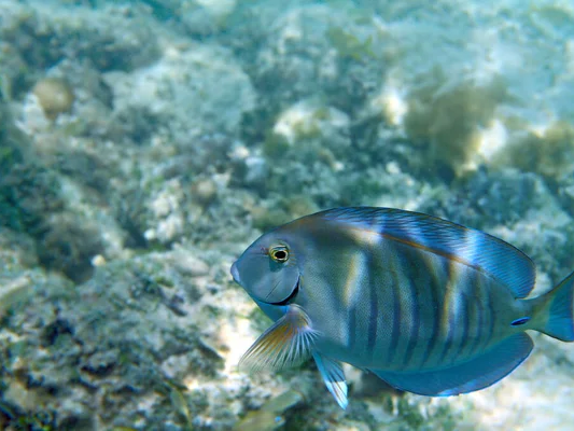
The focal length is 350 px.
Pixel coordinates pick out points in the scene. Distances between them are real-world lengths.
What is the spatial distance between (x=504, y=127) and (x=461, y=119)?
28.8 inches

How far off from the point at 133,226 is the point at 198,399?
9.72ft

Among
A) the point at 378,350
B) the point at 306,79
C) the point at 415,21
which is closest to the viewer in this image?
the point at 378,350

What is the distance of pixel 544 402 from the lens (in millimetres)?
2838

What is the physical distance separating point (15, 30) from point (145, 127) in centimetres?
358

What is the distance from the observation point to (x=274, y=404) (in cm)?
203

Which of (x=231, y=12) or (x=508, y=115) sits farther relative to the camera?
(x=231, y=12)

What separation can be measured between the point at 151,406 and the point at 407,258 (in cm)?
180

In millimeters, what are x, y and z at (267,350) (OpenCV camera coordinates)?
(-63, 445, 1145)

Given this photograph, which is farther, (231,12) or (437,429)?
(231,12)

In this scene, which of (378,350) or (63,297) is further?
(63,297)

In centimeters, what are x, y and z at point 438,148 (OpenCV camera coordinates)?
(217, -96, 486)

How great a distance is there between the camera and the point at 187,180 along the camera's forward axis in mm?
4321

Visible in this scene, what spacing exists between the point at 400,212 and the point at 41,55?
27.7ft

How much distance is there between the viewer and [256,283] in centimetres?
121

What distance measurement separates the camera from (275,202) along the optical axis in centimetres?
411

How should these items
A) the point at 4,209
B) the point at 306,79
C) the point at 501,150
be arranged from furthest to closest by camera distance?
the point at 306,79 → the point at 501,150 → the point at 4,209

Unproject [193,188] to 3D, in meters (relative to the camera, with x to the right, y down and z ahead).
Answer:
(-1.11, -0.33, 4.18)

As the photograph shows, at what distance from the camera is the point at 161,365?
2200mm

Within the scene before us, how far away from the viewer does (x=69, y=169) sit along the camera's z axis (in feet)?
15.8

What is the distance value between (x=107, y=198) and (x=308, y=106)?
11.3ft

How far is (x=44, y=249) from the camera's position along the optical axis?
12.8 feet

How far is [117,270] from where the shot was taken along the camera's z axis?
2680 millimetres
